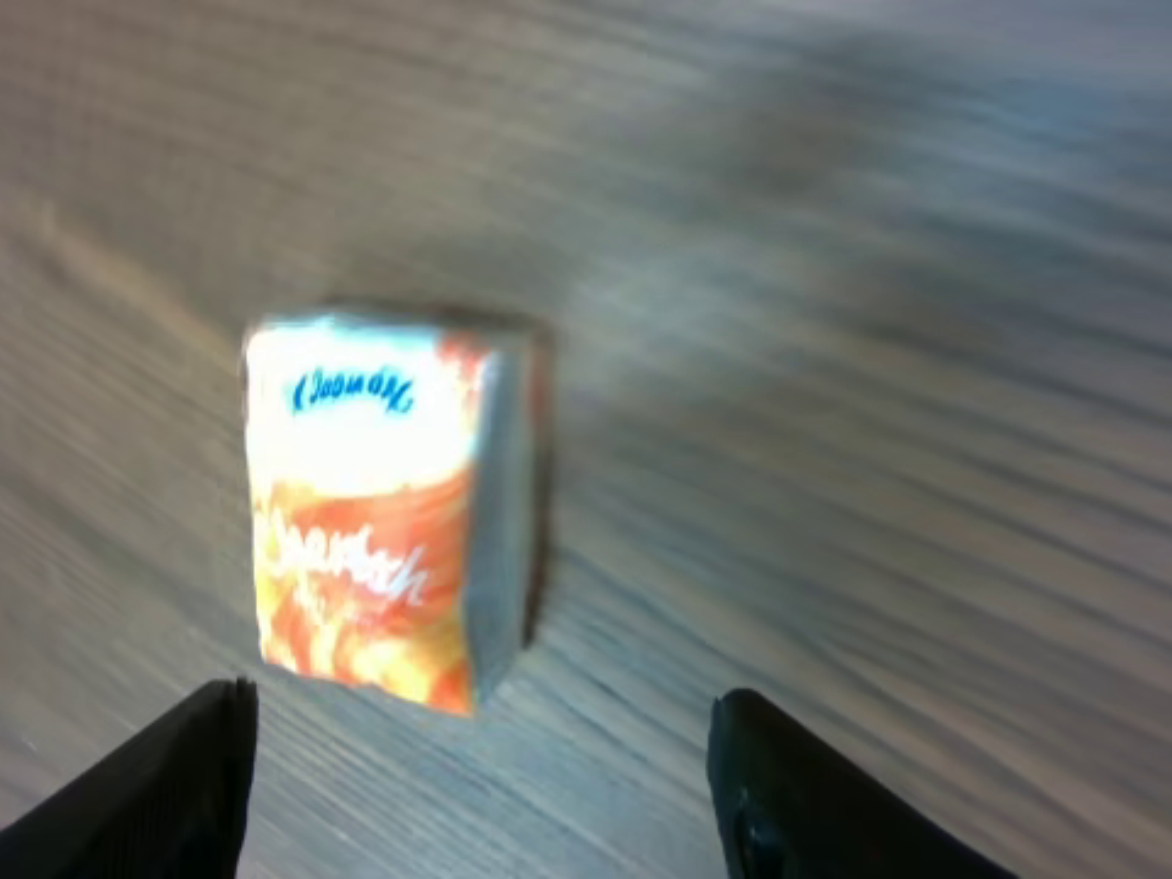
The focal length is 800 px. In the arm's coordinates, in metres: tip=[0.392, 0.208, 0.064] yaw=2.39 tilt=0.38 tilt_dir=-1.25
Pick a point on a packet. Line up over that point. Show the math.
Packet: pixel (389, 404)
Where the gripper would land: (601, 526)
Offset right in the image ~ -0.031 m
Offset up in the image ~ 0.029 m
Image right, in the arm's axes = (cos(yaw), sin(yaw)) = (cos(2.39), sin(2.39)) = (-0.731, 0.683)
Image up, in the arm's axes = (-sin(yaw), cos(yaw)) = (-0.683, -0.731)
Move = offset right * image right + offset up * image up = -0.031 * (-0.731, 0.683) + 0.029 * (-0.683, -0.731) = (0.003, -0.042) m
Target = tip + move = (0.392, 0.208) + (0.003, -0.042) = (0.395, 0.166) m
Length of the move = sqrt(0.003**2 + (-0.042)**2) = 0.042 m
Lined up already (within 0.02 m)? 0.042 >= 0.02, so no
